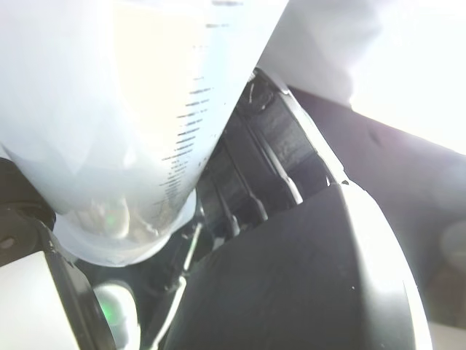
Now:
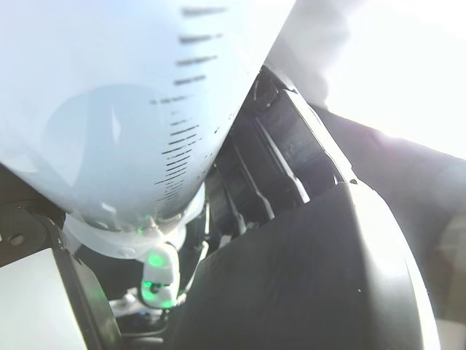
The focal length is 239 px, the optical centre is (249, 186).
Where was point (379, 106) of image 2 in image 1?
[406, 106]
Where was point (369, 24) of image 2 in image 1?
[401, 20]
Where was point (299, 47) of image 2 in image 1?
[326, 43]
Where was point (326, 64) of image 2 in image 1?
[353, 61]
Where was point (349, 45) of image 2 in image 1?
[378, 42]
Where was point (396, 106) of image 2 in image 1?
[423, 107]
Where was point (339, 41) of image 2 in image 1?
[368, 38]
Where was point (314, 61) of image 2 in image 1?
[341, 58]
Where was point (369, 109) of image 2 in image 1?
[394, 109]
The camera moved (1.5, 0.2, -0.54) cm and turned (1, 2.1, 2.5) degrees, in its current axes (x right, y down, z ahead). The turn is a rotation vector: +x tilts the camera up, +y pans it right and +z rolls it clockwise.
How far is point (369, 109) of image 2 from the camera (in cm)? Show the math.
Match in image 1: (394, 109)
Lens distortion: small
Without the rotation = (394, 109) rotated by (-1, -2.1, -2.5) degrees = (378, 109)
Parallax in x = 378 - 369 = 9 px, too small to triangulate
Depth ≈ 43.4 cm
